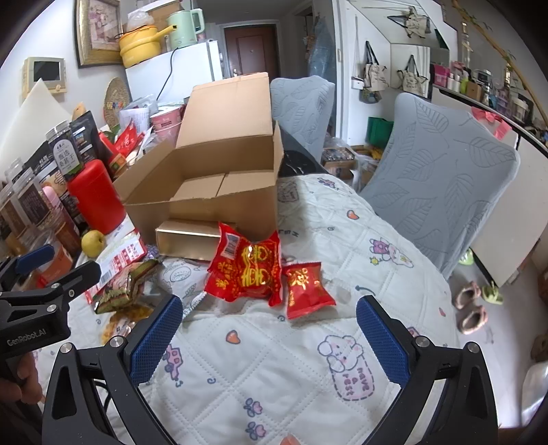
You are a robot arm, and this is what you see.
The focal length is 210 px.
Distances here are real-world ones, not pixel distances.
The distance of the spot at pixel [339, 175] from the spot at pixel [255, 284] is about 170.3 centimetres.
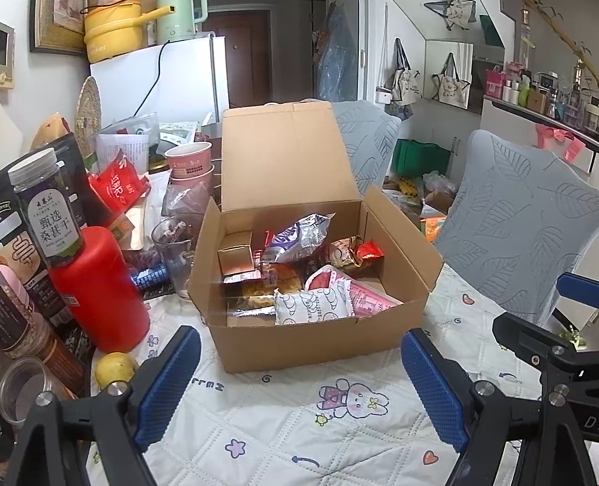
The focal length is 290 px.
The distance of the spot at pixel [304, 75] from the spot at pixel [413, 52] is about 144.5 centimetres.
